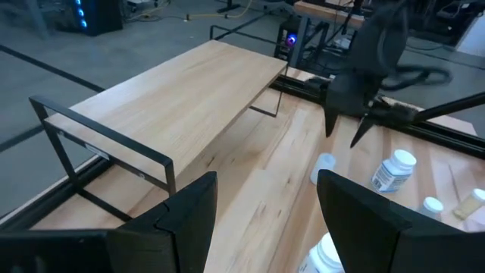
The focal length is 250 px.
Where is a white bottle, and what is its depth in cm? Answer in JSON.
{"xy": [392, 174], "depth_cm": 44.6}
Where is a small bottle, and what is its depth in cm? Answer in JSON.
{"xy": [430, 209], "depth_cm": 39.1}
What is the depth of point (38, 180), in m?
1.425
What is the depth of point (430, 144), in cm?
62.7
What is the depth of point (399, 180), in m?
0.457
